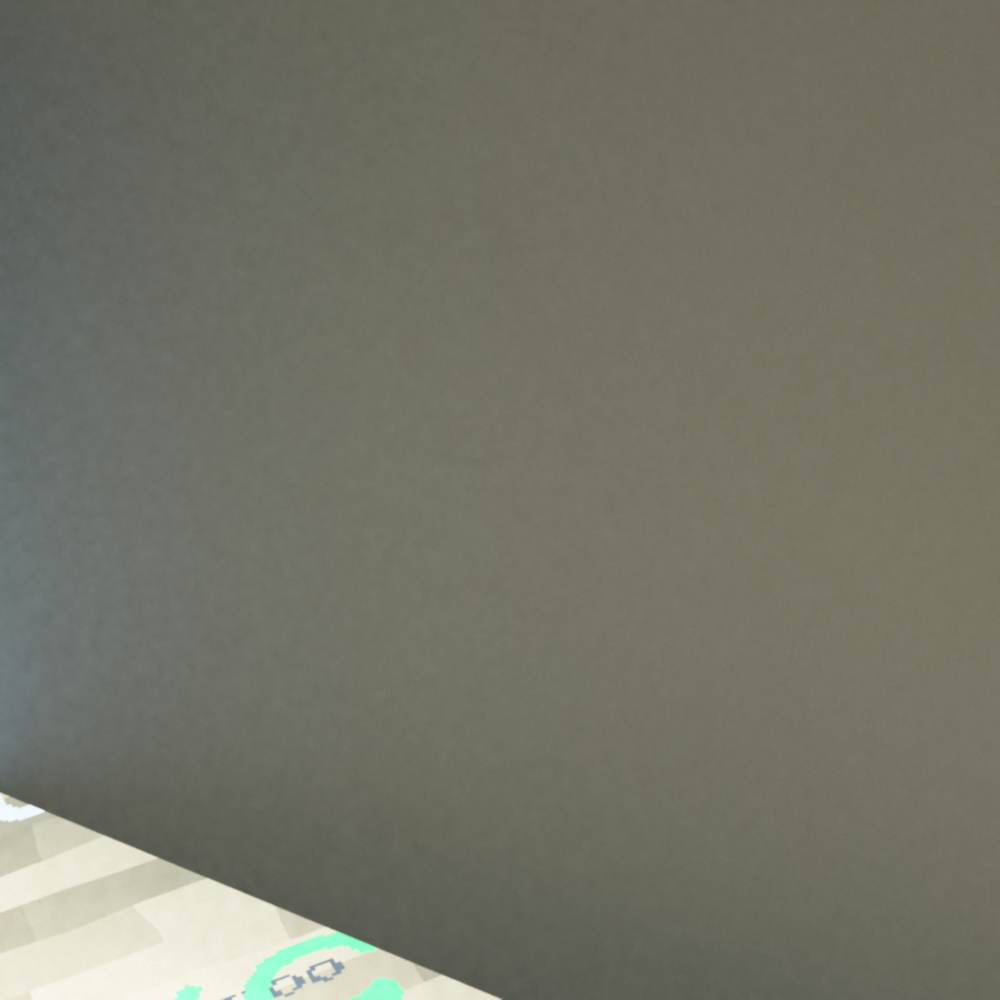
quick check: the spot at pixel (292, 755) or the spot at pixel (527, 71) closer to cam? The spot at pixel (527, 71)
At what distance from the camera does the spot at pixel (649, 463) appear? About 34.2cm
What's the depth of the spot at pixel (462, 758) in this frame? About 39.3cm
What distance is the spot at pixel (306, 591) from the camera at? About 40.2cm
